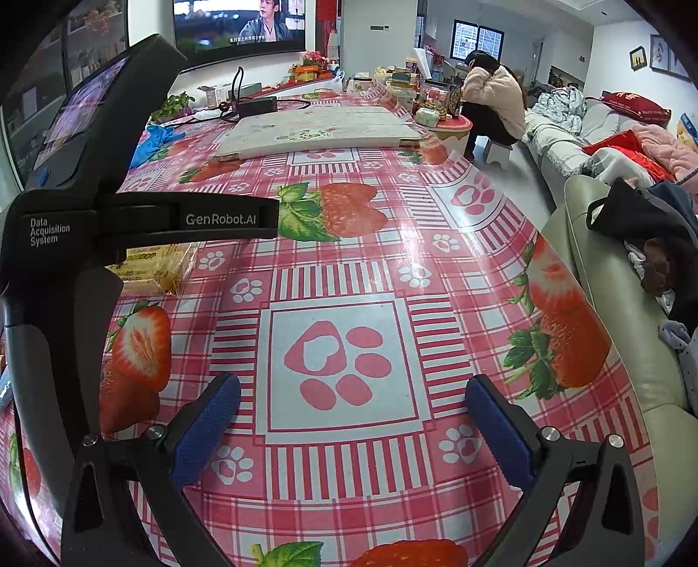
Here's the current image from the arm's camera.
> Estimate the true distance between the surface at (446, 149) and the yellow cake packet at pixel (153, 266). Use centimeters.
28.9
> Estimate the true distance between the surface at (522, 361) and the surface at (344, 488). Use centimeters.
10.0
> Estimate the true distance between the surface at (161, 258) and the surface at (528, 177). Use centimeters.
211.1
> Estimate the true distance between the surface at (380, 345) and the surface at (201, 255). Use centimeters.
13.0
